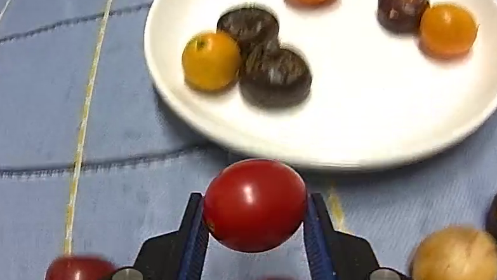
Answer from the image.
<question>Let's figure out how wide the red tomato @ (x=254, y=206) is.</question>
<answer>Approximately 1.2 inches.</answer>
<question>Find which of the plate @ (x=381, y=105) and the red tomato @ (x=254, y=206) lies farther from the camera.</question>
<answer>The plate.</answer>
